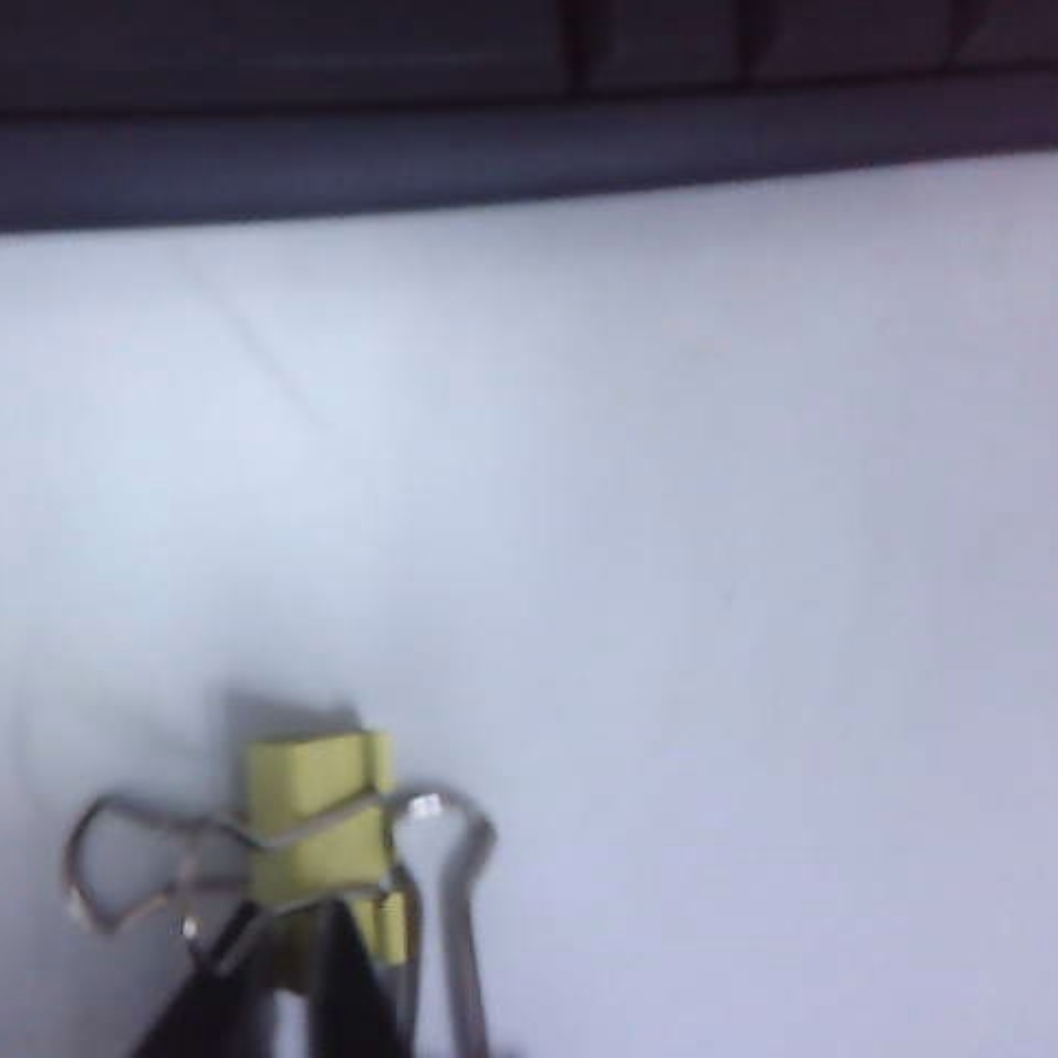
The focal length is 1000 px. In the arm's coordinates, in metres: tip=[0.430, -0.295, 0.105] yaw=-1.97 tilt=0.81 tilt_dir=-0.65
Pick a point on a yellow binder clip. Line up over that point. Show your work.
Yellow binder clip: at (320, 801)
Going straight down, the gripper lands at: (286, 922)
Offset right in the image ~ 0.003 m
Offset up in the image ~ 0.012 m
Image right, in the arm's axes = (cos(yaw), sin(yaw)) = (cos(-1.97), sin(-1.97)) = (-0.389, -0.921)
Image up, in the arm's axes = (-sin(yaw), cos(yaw)) = (0.921, -0.389)
Move = offset right * image right + offset up * image up = 0.003 * (-0.389, -0.921) + 0.012 * (0.921, -0.389) = (0.010, -0.007) m
Target = tip + move = (0.430, -0.295) + (0.010, -0.007) = (0.440, -0.302) m
Length of the move = sqrt(0.010**2 + (-0.007)**2) = 0.012 m
Already lined up (within 0.02 m)? 0.012 < 0.02, so yes
